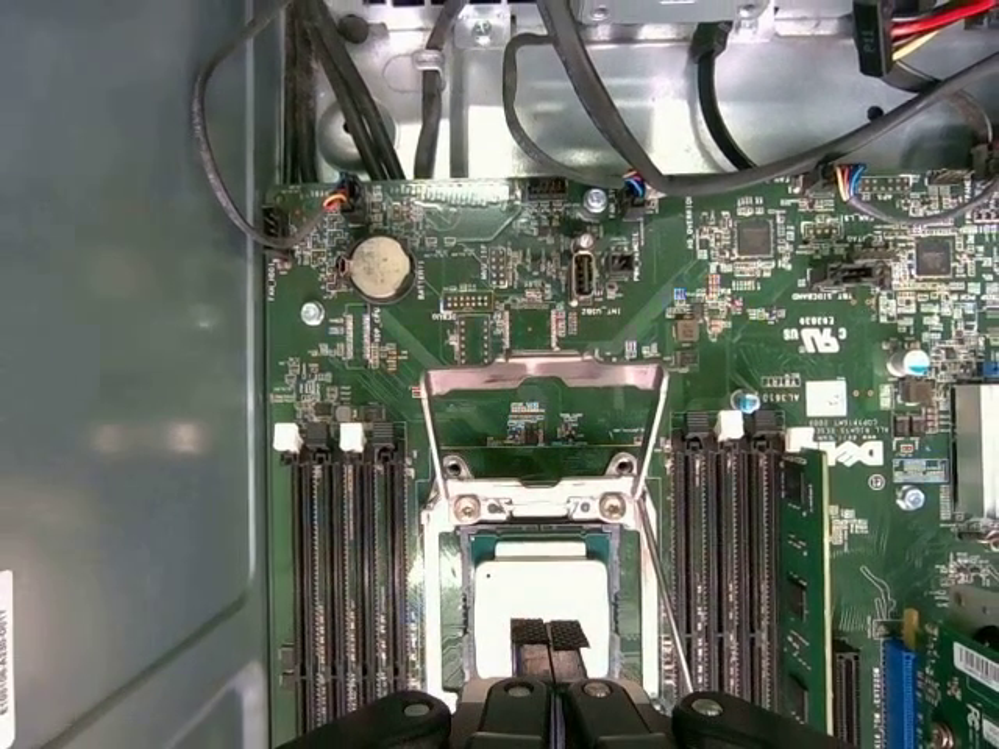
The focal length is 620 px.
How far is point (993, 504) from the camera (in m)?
0.189
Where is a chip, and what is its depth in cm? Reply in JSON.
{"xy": [934, 250], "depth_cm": 19.9}
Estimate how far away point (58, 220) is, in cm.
11.8
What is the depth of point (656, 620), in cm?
20.0
